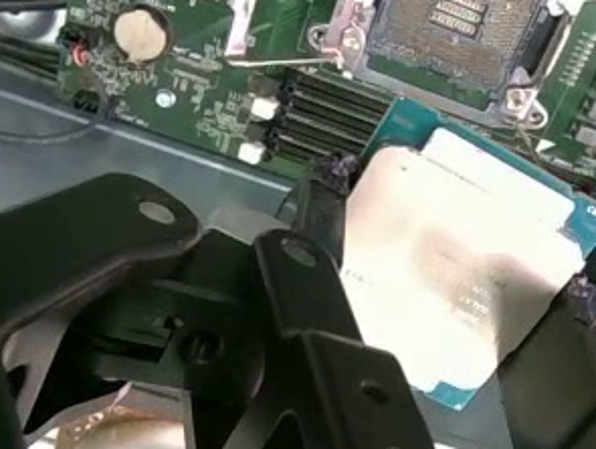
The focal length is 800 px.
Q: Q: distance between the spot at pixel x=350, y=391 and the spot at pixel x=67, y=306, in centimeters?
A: approx 3.2 centimetres
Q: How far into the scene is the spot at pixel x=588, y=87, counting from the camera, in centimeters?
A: 32.0 centimetres or so.
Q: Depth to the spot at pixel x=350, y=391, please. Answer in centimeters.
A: Approximately 8.5 centimetres.
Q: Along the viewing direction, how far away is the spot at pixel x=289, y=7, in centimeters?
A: The camera is 32.0 centimetres from the spot at pixel x=289, y=7.
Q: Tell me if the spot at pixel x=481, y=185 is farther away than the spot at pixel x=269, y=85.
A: Nope.
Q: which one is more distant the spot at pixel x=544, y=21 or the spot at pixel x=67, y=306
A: The spot at pixel x=544, y=21 lies farther out.
